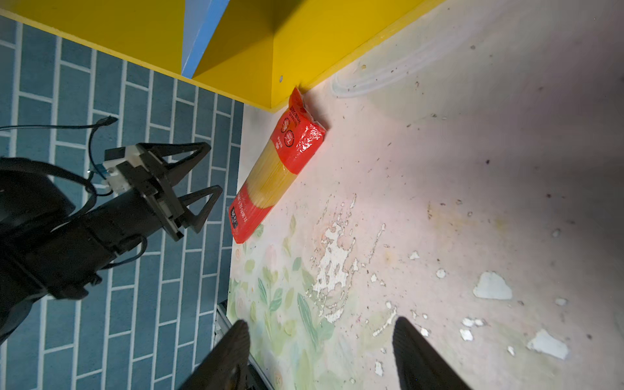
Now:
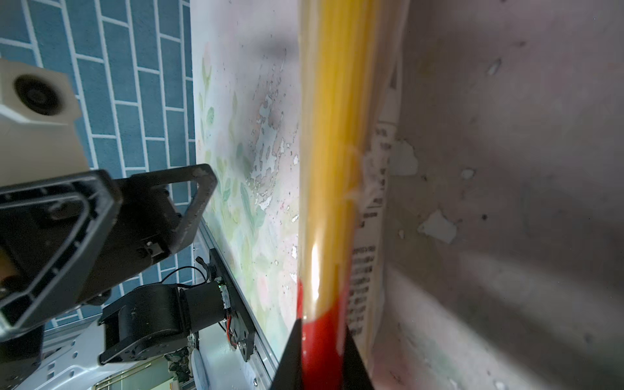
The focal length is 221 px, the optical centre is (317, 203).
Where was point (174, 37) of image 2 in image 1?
[222, 167]
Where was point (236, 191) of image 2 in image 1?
[291, 302]
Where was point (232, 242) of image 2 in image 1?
[281, 357]
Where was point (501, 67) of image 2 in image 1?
[562, 233]
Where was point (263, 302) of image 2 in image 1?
out of view
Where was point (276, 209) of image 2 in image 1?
[350, 322]
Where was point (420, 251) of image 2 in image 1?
[535, 366]
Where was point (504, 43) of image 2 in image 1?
[559, 219]
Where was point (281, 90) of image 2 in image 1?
[353, 221]
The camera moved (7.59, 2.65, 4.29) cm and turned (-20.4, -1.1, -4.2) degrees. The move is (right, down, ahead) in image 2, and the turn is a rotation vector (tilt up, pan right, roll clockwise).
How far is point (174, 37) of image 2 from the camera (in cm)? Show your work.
Same point in image 1: (222, 167)
Lens distortion: small, but non-square pixels can throw off triangulation
Estimated depth ≈ 44.3 cm
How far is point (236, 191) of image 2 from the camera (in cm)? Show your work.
Same point in image 1: (291, 302)
Lens distortion: small, but non-square pixels can throw off triangulation
Estimated depth ≈ 30.7 cm
